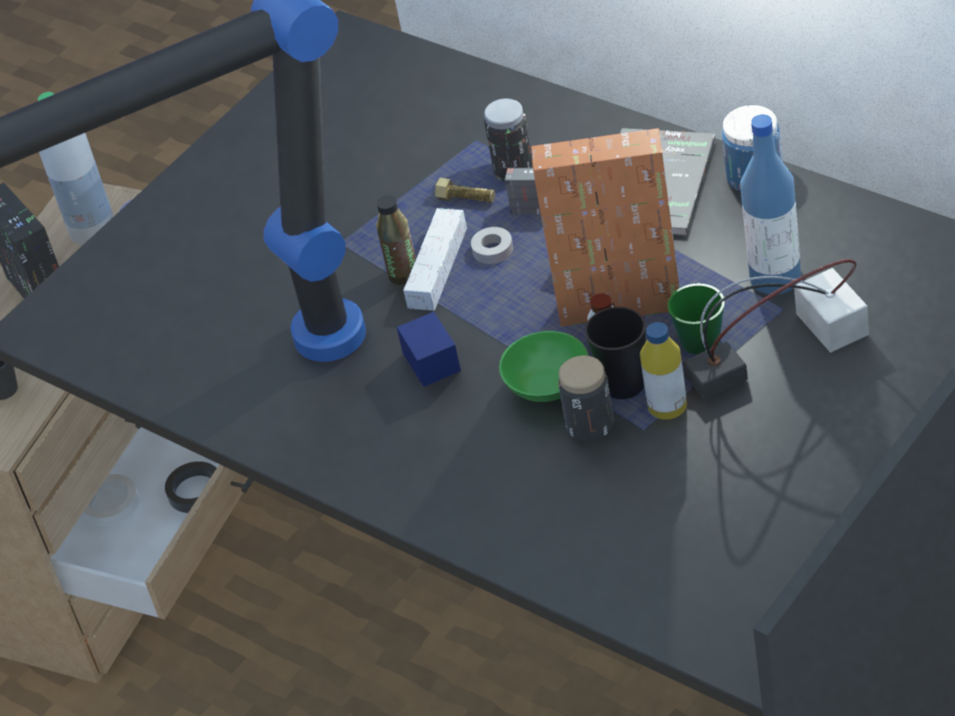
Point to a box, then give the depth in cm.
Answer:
(428, 349), 355.3 cm

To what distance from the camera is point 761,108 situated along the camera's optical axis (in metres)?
3.735

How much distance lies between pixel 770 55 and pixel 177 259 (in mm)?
994

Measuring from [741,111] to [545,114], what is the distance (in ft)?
1.236

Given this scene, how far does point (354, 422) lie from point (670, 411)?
0.460m

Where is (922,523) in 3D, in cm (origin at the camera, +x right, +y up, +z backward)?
(59.0, -21.9, -325.6)

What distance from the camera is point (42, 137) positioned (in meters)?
3.324

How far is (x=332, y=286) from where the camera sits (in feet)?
11.767

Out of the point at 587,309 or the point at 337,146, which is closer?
the point at 587,309

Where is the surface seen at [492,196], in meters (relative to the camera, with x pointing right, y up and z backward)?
(0.023, 0.251, -3.825)

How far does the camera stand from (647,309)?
360.6 cm

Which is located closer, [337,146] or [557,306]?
[557,306]

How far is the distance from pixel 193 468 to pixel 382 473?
3.517 feet

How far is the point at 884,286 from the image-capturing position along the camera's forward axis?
3.586 meters

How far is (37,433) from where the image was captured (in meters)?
4.148

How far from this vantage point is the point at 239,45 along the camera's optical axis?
129.68 inches

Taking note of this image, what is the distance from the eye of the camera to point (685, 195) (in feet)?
12.343
